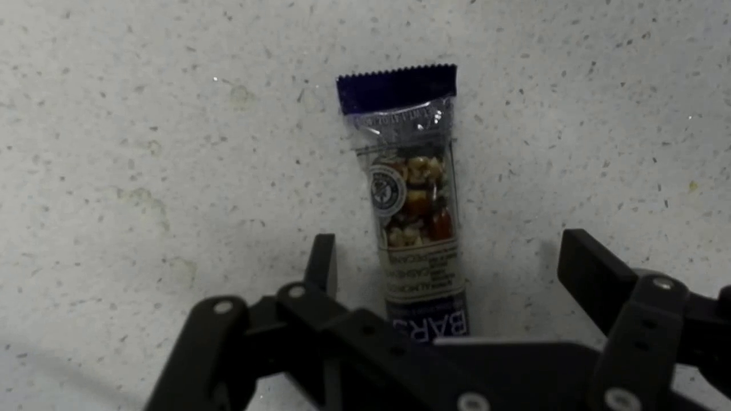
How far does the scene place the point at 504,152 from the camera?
177mm

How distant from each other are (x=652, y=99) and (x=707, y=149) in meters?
0.034

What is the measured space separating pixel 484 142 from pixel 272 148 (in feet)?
0.292

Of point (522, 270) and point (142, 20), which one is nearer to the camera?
point (142, 20)

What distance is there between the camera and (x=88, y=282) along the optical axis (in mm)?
183

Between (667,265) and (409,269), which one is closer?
(409,269)

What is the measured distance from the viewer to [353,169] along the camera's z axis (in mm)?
177

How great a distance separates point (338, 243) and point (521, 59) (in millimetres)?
108

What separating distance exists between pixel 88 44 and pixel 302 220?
0.357ft

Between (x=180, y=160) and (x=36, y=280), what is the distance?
85mm

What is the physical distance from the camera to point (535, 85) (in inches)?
6.76

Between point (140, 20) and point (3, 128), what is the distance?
0.238ft

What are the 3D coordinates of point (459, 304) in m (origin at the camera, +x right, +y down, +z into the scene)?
(0.038, 0.043, 0.175)

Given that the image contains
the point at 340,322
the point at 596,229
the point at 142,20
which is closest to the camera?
the point at 340,322

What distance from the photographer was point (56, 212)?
17.7 cm

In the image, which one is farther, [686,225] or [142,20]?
[686,225]

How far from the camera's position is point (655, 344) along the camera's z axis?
0.082 m

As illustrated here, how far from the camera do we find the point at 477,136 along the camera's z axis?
17.5 centimetres

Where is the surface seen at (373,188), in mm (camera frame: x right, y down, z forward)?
(2, -5, 166)

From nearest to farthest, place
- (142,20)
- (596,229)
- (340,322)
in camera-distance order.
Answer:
(340,322) → (142,20) → (596,229)

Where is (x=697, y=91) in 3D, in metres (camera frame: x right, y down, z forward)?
(0.137, -0.046, 0.174)

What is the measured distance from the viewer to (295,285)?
0.115 meters

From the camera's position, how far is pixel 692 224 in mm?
185
